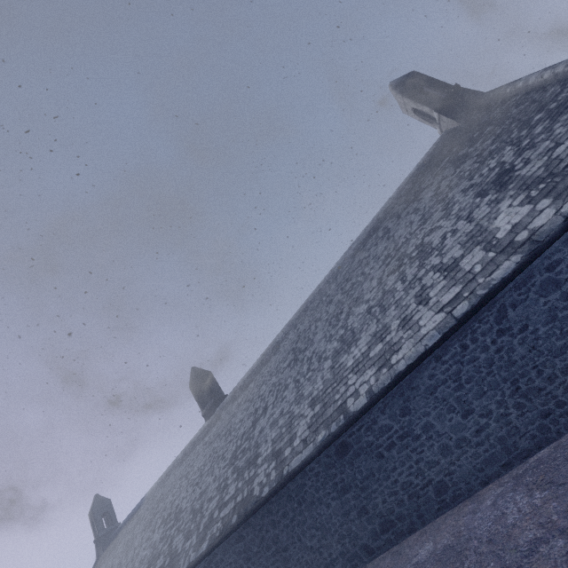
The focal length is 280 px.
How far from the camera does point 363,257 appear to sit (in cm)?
1334

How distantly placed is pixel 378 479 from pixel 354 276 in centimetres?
778

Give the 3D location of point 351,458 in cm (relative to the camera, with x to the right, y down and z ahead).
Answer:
(193, 502, 817)

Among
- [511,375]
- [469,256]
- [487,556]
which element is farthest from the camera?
[469,256]

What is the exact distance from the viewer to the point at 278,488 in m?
9.23

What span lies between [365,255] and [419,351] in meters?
6.82

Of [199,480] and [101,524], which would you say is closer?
[199,480]

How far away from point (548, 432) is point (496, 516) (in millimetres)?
2082

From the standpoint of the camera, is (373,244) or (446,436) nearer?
(446,436)

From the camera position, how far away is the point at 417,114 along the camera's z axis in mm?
14430

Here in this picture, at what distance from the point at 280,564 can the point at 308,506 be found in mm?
2394

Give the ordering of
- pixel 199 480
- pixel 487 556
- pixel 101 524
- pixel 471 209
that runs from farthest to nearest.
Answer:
1. pixel 101 524
2. pixel 199 480
3. pixel 471 209
4. pixel 487 556

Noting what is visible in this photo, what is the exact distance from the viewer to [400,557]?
21.9ft

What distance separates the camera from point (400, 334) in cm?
826

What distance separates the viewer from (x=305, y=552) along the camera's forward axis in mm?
8719

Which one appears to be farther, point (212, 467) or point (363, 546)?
point (212, 467)

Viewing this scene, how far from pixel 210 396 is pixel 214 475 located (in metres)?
6.76

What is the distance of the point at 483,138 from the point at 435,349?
8225 millimetres

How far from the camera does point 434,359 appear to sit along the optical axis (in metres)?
7.21

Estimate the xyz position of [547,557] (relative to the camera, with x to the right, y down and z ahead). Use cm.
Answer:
(355, 369, 383)

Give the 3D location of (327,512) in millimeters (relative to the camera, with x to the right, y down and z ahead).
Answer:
(1304, 6783, 8430)

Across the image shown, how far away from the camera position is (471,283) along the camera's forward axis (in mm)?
7094

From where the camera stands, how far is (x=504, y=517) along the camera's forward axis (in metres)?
5.12
